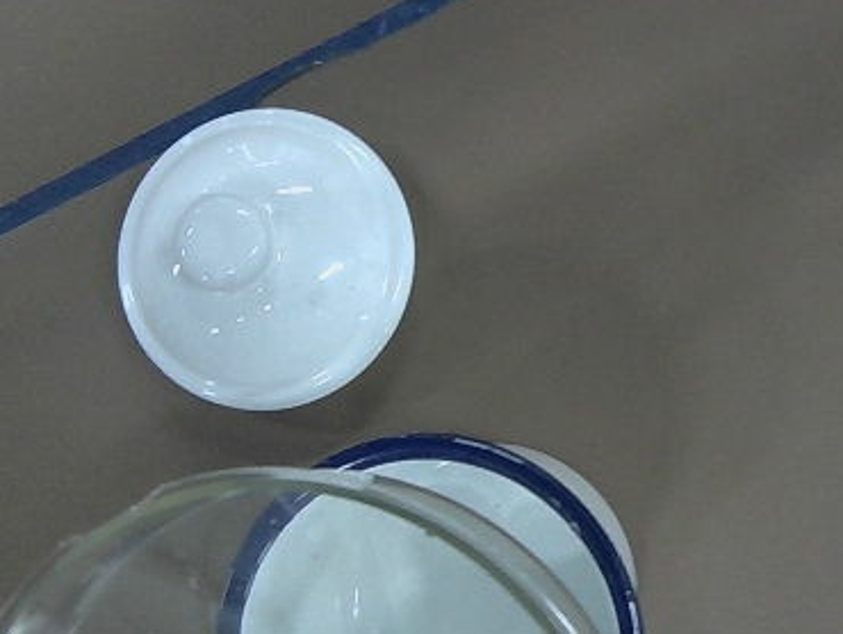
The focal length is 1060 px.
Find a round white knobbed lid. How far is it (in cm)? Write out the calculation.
Pixel: (269, 231)
Endpoints: (266, 110), (266, 409)
Size in the image = 409 - 110 = 299 px
Physical size ≈ 10.4 cm
Distance from the camera = focal length * physical size / size in the image = 1060 * 10.4 / 299 = 36.9 cm
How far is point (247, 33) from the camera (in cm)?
39.7
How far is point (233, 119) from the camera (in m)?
0.373
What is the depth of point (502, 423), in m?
0.370
